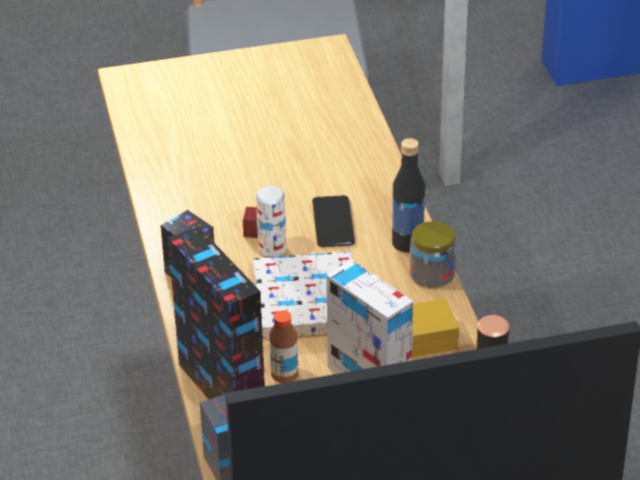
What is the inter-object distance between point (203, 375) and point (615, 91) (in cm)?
248.0

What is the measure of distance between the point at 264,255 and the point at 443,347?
0.414 m

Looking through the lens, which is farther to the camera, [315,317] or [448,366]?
[315,317]

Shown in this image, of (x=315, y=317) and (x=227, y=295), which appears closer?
(x=227, y=295)

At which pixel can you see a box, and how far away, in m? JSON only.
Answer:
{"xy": [365, 320], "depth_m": 3.013}

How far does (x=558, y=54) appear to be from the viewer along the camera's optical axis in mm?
5204

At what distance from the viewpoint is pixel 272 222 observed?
3.351m

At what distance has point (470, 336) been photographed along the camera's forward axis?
127.31 inches

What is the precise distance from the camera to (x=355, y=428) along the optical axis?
2.445m

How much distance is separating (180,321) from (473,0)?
9.118 feet

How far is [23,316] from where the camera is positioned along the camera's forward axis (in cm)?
452.7

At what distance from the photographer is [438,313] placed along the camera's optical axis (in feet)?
10.516

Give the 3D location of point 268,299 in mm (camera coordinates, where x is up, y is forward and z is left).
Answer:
(-107, 3275, 92)

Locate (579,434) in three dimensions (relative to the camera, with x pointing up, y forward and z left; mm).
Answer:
(-272, 2558, -363)

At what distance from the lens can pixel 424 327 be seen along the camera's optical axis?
125.10 inches

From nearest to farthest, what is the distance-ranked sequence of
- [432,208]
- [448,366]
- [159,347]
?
[448,366] → [159,347] → [432,208]

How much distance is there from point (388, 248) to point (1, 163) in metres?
1.896

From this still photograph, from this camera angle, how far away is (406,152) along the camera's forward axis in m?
3.289
